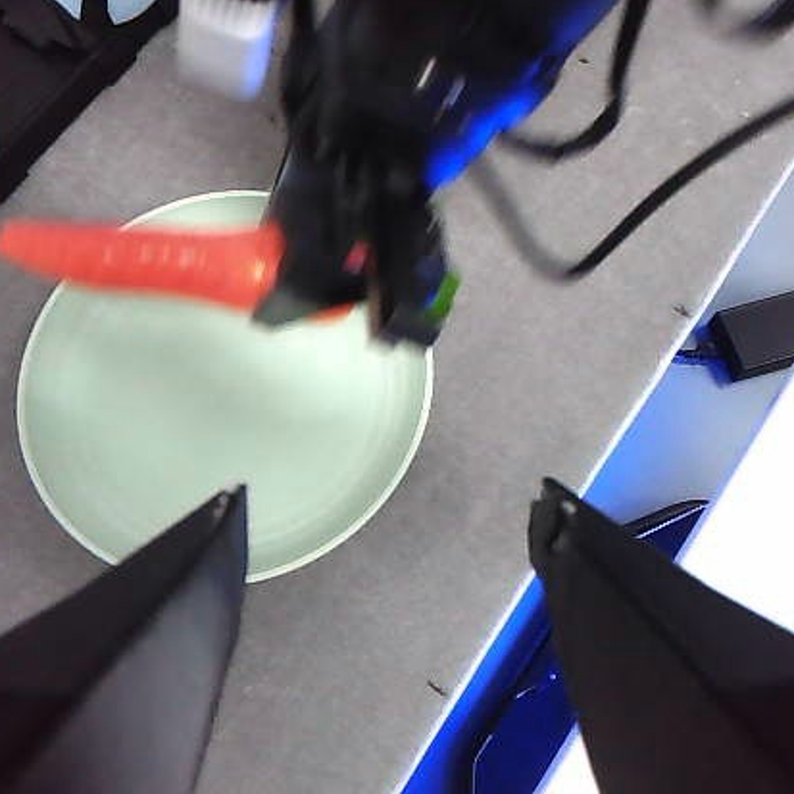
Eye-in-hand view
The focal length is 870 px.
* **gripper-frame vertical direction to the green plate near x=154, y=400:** Down.
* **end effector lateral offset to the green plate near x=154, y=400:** Left by 11.9 centimeters.
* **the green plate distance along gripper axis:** 28.2 centimeters.
